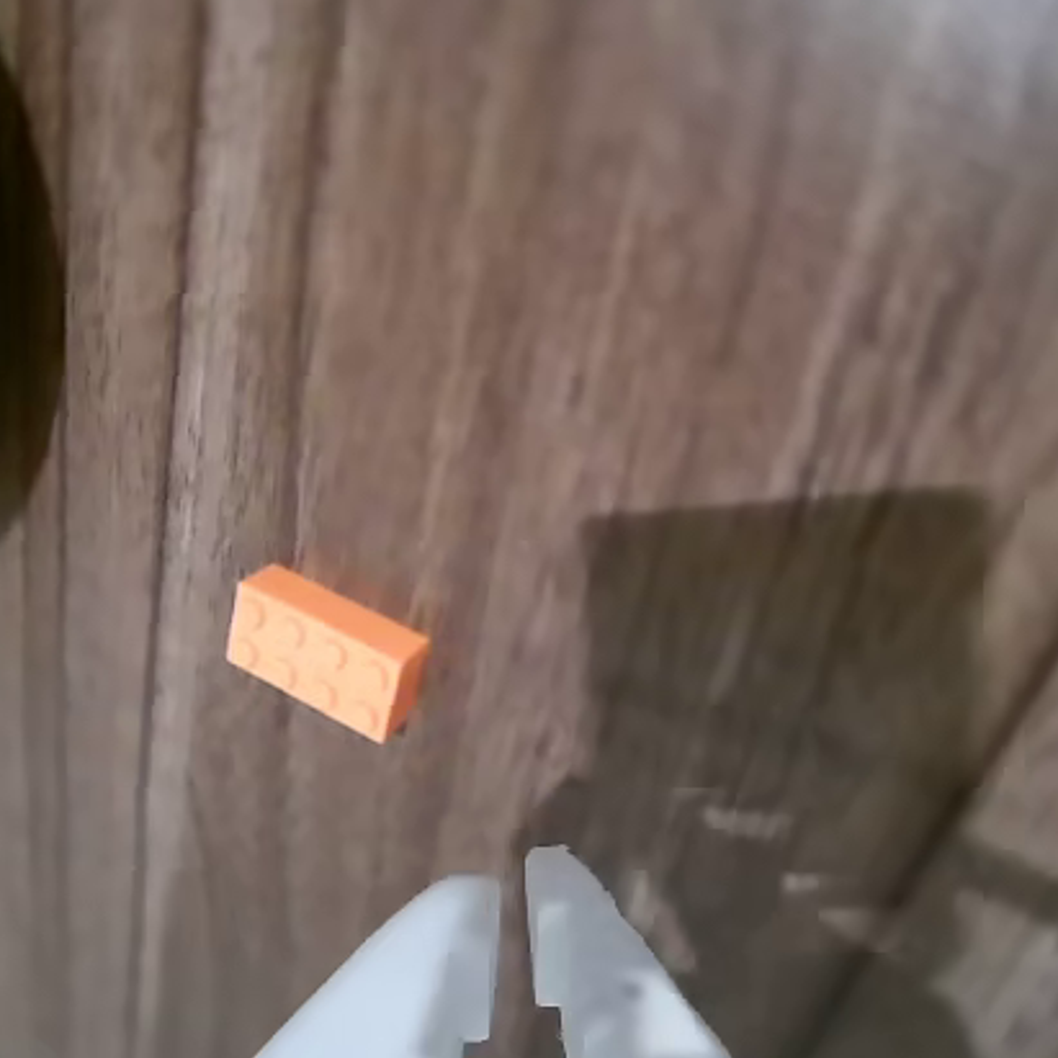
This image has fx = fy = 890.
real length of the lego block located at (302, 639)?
Around 0.037 m long.
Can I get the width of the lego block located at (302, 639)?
Looks like 0.020 m.
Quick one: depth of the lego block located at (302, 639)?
0.157 m from the camera.
